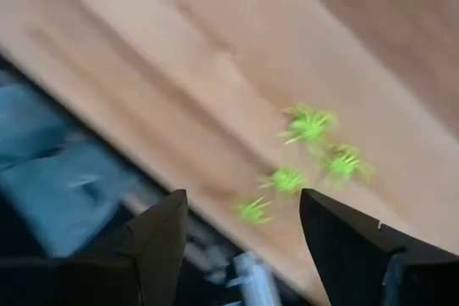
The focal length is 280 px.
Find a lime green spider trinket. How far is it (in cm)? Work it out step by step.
Position in the image: (344, 166)
Endpoints: (323, 167), (362, 161)
Apparent size = √((362 - 323)² + (167 - 161)²) = 39 px
True size ≈ 2.2 cm
Distance from the camera = focal length × true size / apparent size = 280 × 2.2 / 39 = 15.8 cm
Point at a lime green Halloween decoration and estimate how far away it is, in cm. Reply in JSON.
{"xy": [252, 212], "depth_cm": 22.4}
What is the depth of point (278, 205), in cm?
20.7
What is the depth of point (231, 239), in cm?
25.9
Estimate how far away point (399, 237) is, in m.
0.067
